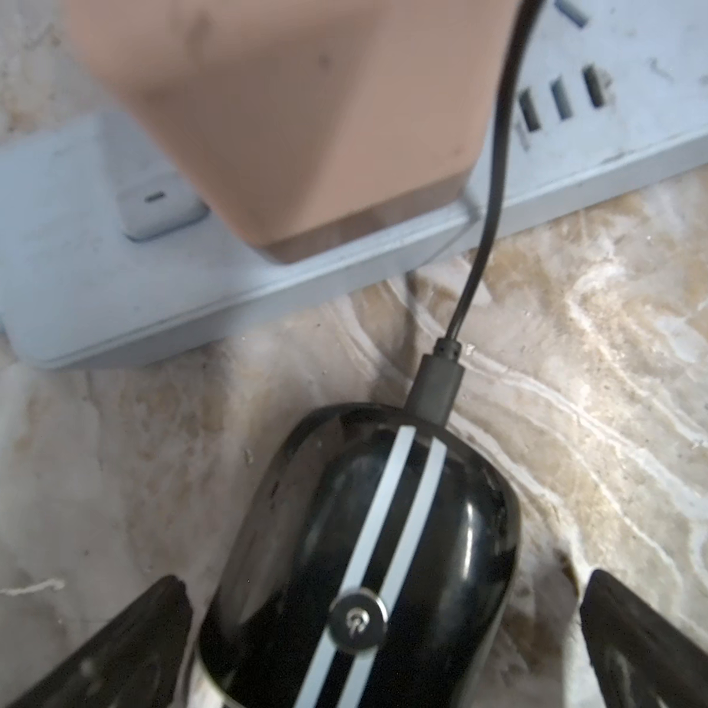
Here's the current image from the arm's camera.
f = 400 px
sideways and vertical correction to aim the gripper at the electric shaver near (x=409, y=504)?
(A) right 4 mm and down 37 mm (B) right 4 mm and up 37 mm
(B) right 4 mm and up 37 mm

